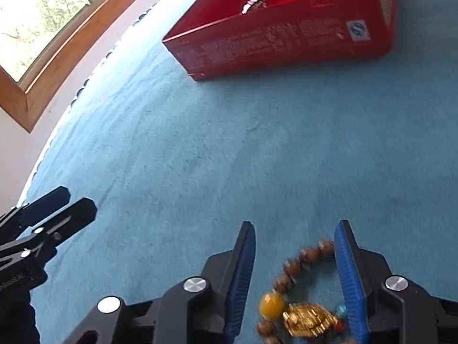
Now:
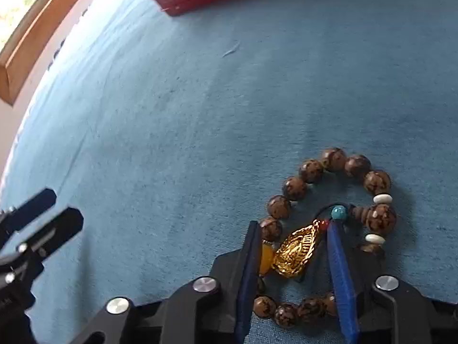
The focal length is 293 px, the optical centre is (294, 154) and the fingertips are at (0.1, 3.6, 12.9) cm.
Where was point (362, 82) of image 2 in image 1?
[362, 167]
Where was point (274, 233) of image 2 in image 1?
[285, 287]
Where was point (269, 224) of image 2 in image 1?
[283, 280]
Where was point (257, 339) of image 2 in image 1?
out of view
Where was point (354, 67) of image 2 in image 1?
[356, 153]
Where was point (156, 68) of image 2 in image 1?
[183, 132]
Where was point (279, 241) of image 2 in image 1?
[291, 296]
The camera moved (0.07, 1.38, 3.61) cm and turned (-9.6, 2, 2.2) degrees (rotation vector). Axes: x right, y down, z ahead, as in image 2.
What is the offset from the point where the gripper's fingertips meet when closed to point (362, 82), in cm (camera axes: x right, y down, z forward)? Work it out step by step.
Same point in image 1: (362, 167)
Lens distortion: too large to triangulate
Estimated depth ≈ 14.7 cm
Right of the camera ≈ 3.6 cm
Down from the camera ≈ -3.8 cm
Offset = (right, down, depth) - fingertips = (3.6, -3.8, 14.7) - (0.1, 3.6, 12.9) = (3.5, -7.4, 1.8) cm
Between the fingers? no
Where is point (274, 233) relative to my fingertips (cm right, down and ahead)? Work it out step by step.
Same point in image 1: (285, 287)
Lens distortion: too large to triangulate
Estimated depth ≈ 12.8 cm
Right of the camera = (x - centre x) * depth / focal length = (274 - 294) * 12.8 / 293 = -0.9 cm
Down from the camera = (y - centre y) * depth / focal length = (233 - 154) * 12.8 / 293 = 3.5 cm
Offset = (right, down, depth) - fingertips = (-0.9, 3.5, 12.8) - (0.1, 3.6, 12.9) = (-1.0, -0.1, -0.1) cm
Between the fingers? yes
